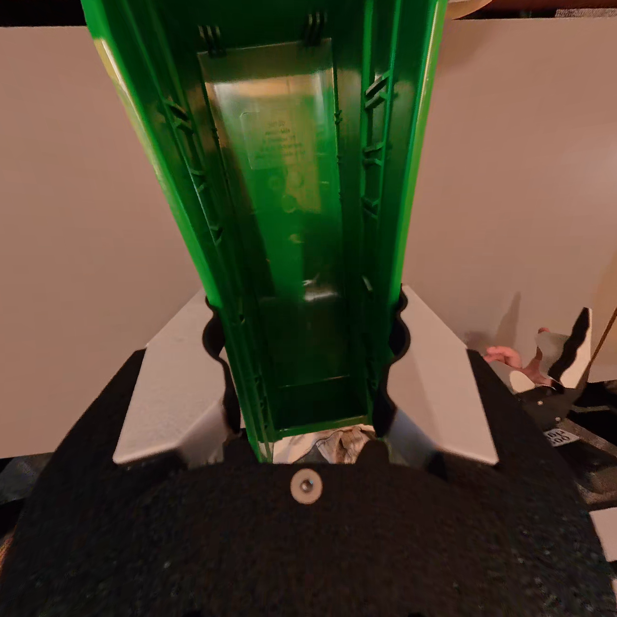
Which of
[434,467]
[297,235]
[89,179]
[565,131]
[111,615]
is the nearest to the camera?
[111,615]

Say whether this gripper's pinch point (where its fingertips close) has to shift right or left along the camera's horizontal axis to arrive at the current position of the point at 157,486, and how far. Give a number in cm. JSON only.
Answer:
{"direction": "left", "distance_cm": 3.0}

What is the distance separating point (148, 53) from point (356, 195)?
10.8 cm

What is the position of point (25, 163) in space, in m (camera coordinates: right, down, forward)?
(-0.328, -0.168, 0.300)

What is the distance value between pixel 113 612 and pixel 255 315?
0.512 ft

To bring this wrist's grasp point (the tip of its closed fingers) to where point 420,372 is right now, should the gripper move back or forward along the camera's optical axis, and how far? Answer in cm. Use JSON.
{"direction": "back", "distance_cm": 7.3}

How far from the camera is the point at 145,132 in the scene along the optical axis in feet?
0.279

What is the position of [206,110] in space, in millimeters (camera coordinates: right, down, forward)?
(-57, -110, 145)

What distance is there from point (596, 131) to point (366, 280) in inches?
18.01

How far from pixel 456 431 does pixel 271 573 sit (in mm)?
49

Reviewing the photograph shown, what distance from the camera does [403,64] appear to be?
94 millimetres

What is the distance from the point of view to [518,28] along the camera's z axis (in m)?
0.294

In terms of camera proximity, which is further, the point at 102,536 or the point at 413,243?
the point at 413,243

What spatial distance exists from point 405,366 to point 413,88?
94mm

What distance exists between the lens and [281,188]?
0.568ft

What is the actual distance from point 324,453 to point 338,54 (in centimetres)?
62.0

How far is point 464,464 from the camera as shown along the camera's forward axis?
57 mm

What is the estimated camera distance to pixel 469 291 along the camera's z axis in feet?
1.419

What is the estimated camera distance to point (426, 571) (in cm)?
4.0

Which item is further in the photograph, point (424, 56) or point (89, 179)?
point (89, 179)

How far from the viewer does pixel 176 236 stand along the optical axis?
351mm

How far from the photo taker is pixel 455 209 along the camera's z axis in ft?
1.225

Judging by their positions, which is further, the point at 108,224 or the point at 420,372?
the point at 108,224

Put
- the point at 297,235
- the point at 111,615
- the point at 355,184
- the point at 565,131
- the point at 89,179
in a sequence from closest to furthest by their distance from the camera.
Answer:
1. the point at 111,615
2. the point at 355,184
3. the point at 297,235
4. the point at 89,179
5. the point at 565,131

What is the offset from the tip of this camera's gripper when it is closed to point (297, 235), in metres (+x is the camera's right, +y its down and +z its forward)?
(-0.008, -0.039, 0.034)

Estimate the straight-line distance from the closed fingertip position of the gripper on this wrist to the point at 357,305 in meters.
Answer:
0.047

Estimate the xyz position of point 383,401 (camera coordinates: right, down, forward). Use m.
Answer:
(0.021, 0.026, 0.073)
